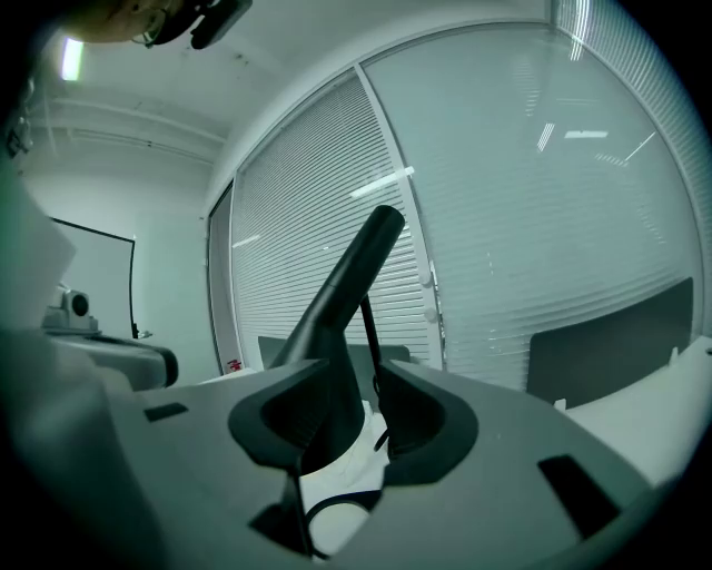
### Of the surface at x=427, y=237 and the surface at x=366, y=154, which has the smaller depth?
surface at x=427, y=237

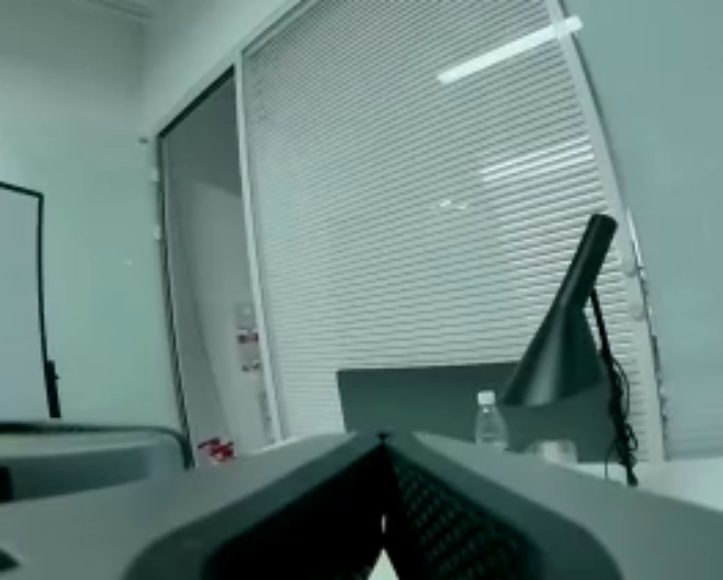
### Of the surface at x=141, y=163 and the surface at x=443, y=34, which has the smaller depth?
surface at x=443, y=34

